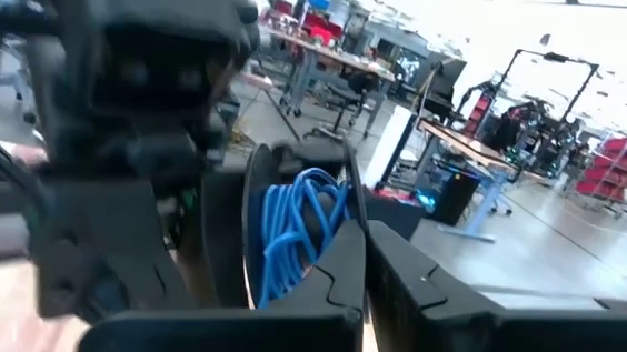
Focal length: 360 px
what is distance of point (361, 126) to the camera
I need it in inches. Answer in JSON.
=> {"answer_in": 194.5}
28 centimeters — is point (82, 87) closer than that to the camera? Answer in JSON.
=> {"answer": true}
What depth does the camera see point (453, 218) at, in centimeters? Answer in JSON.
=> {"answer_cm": 326.3}
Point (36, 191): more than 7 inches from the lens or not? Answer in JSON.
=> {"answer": false}
